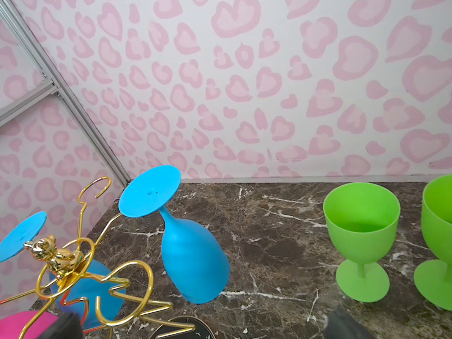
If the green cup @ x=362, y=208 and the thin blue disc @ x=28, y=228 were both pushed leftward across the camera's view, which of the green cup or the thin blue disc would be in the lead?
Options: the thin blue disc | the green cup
the thin blue disc
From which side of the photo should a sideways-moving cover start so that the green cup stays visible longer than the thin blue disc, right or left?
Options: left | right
left
